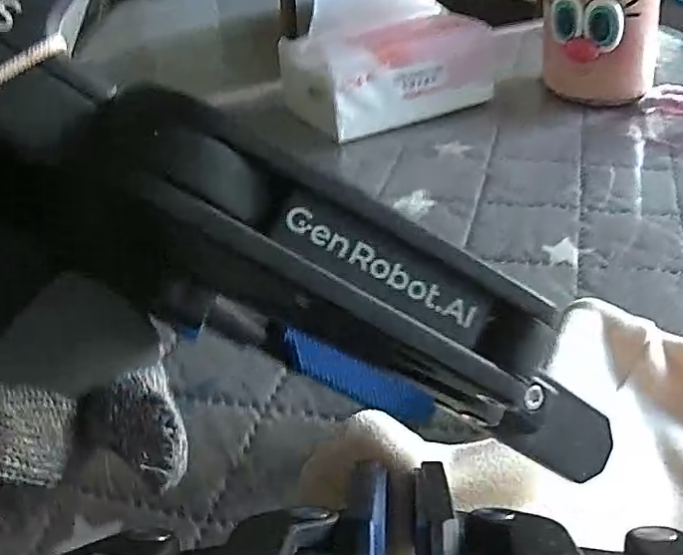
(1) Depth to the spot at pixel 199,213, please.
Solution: About 12.0 cm
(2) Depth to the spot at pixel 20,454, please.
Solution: About 13.3 cm
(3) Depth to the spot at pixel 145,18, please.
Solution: About 393.4 cm
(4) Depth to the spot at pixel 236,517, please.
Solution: About 23.4 cm
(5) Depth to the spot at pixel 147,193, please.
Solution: About 11.9 cm
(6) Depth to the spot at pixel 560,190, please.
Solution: About 39.6 cm
